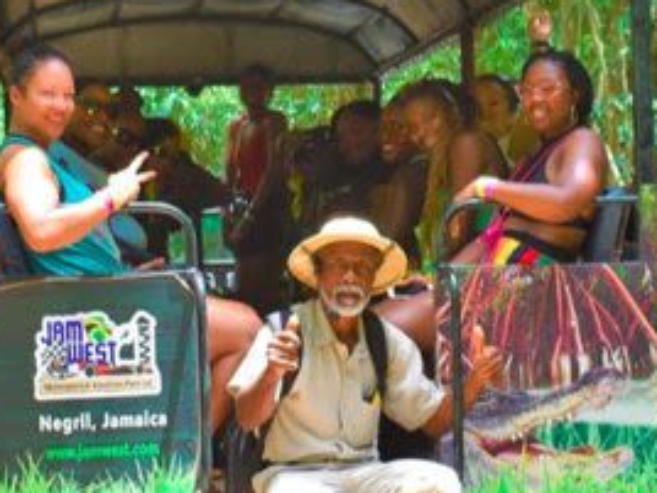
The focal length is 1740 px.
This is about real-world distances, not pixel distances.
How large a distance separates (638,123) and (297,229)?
3125 millimetres

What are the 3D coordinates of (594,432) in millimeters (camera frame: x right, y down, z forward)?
(788, 552, 5149)

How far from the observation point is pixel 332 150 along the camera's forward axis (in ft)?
26.8

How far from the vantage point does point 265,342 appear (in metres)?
5.03

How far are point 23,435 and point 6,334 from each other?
0.29m

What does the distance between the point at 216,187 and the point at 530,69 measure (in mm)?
3648

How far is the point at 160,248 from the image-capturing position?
9114mm

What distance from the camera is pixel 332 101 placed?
14.2 meters

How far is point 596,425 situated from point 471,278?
23.1 inches

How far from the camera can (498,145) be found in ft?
22.8

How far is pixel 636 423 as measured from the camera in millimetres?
5173

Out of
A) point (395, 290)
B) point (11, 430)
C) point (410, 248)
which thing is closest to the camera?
point (11, 430)

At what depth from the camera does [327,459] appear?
518 centimetres

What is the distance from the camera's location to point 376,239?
5066 mm

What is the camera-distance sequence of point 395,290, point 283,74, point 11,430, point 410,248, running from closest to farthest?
point 11,430, point 395,290, point 410,248, point 283,74

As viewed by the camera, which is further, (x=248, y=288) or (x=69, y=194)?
(x=248, y=288)

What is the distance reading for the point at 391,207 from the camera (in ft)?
25.0

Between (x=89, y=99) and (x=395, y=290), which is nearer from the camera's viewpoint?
(x=395, y=290)

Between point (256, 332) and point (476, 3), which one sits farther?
point (476, 3)

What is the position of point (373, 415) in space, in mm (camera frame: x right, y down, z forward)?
(138, 515, 5282)

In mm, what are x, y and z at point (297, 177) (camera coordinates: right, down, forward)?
(-148, -328, 8413)

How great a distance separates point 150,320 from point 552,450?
4.10 feet

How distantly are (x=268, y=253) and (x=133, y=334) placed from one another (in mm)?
3542
